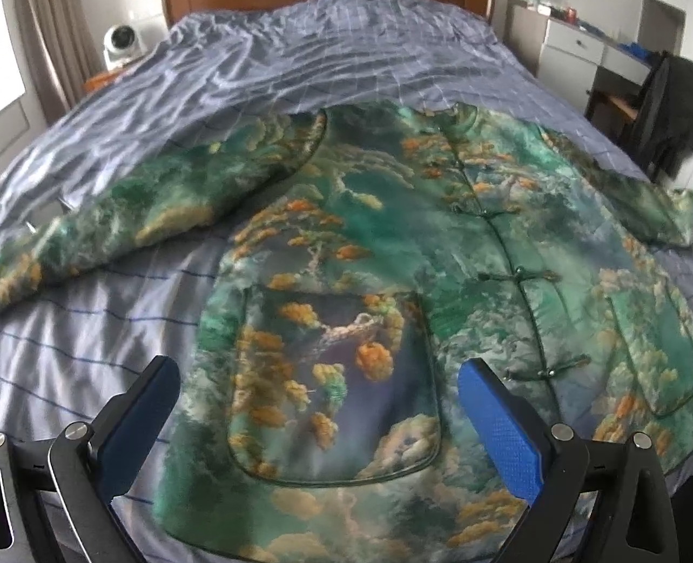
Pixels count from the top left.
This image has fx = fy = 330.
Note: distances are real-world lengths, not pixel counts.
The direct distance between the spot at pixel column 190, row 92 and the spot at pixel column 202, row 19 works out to 37.8 inches.
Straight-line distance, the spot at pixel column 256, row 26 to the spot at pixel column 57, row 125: 39.7 inches.
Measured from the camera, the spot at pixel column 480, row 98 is 25.6 inches away.
